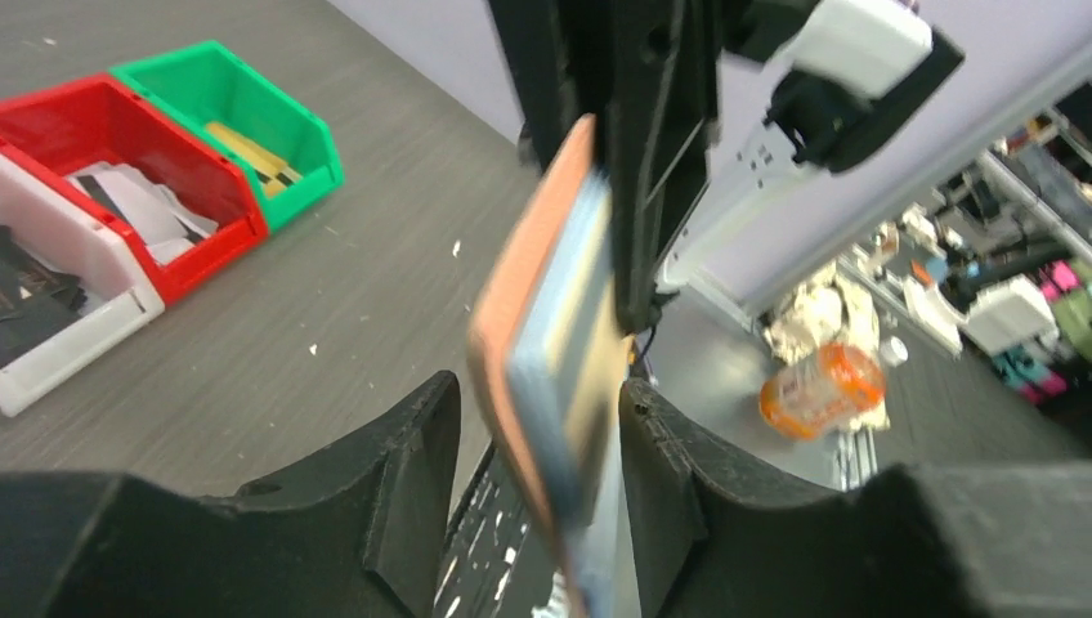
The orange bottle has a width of 9.9 centimeters.
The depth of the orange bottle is 75.2 centimeters.
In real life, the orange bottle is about 20.7 centimeters long.
